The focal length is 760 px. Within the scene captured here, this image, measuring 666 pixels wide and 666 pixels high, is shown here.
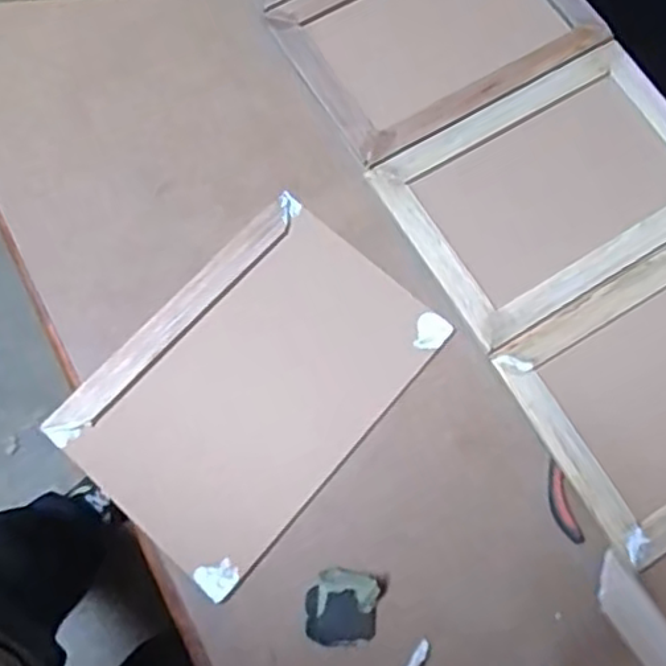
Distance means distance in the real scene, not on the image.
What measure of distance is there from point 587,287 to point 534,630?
28.9cm

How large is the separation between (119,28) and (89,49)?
3.8 centimetres

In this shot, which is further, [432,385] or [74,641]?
[74,641]

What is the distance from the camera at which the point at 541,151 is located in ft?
2.37

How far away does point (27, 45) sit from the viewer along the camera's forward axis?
2.544 ft

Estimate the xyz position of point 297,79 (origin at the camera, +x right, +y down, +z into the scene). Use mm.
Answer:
(-35, -252, 742)

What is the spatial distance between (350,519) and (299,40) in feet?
1.53

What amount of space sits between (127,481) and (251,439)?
10.6 cm

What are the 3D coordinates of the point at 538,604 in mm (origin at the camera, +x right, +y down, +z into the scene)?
(166, 217, 623)

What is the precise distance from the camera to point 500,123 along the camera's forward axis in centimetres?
72.7

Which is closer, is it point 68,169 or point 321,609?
point 321,609

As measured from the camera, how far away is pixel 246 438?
0.67 metres

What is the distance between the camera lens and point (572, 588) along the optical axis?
24.55 inches

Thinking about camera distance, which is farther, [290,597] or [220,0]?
[220,0]

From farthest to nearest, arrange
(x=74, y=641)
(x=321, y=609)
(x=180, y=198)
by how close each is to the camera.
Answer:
(x=74, y=641), (x=180, y=198), (x=321, y=609)

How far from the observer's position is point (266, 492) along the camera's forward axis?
65.7cm

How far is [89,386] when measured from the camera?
0.67 meters

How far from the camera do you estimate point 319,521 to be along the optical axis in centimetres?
65.0

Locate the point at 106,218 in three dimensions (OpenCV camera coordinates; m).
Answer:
(-0.211, -0.108, 0.720)

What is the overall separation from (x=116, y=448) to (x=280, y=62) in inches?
15.57

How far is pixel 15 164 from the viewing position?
0.73 meters

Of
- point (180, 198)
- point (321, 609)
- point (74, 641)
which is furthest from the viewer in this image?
point (74, 641)

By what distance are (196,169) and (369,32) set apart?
0.23 metres
